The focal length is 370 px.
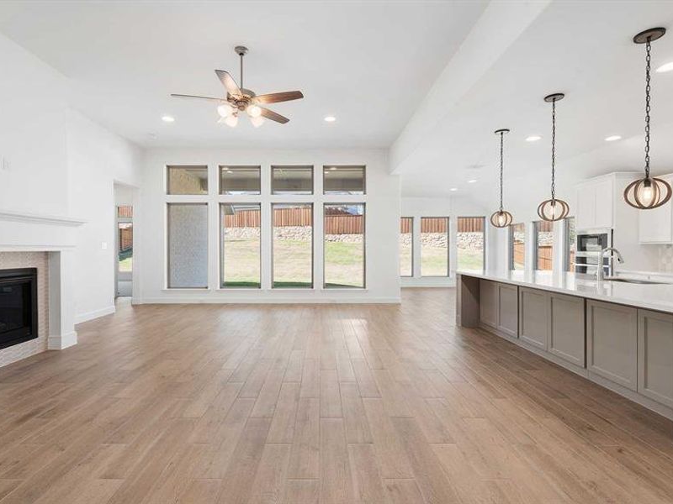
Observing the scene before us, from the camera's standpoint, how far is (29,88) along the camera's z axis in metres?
3.98

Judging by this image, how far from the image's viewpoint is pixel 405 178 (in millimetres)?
8964

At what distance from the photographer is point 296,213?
8270 millimetres

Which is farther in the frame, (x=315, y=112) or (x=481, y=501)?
(x=315, y=112)

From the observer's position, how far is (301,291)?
26.8ft

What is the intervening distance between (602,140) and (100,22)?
6666mm

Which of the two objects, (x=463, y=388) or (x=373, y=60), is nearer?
(x=463, y=388)

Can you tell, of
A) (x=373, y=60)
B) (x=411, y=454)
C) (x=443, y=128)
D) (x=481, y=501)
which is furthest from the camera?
(x=443, y=128)

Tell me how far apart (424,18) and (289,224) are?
5347 millimetres

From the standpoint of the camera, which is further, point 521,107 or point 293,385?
point 521,107

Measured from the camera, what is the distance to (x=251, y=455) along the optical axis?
210cm

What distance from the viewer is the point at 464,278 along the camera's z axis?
578 centimetres

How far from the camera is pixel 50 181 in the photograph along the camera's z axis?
4278 millimetres

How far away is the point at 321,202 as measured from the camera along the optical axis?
8204mm

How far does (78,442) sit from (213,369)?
4.75 ft

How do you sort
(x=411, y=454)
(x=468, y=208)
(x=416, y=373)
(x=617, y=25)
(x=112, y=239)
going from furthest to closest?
1. (x=468, y=208)
2. (x=112, y=239)
3. (x=416, y=373)
4. (x=617, y=25)
5. (x=411, y=454)

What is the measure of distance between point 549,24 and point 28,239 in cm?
510

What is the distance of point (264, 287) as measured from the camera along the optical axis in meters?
8.14

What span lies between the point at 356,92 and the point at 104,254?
16.6 ft

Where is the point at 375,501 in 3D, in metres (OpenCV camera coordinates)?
(0.18, 1.15, 1.73)

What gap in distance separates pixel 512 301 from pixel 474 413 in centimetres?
243

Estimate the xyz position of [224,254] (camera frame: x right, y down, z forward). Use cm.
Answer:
(-251, 5, 819)

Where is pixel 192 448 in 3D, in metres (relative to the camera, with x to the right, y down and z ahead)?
(-0.85, 1.15, 2.15)
